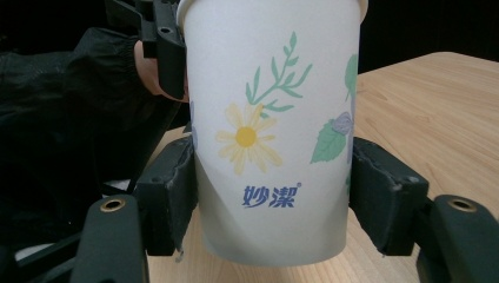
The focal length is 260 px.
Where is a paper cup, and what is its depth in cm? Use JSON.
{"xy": [272, 48], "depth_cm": 6.4}
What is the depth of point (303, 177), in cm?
7.0
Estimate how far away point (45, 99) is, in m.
0.260
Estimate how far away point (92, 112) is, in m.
0.267
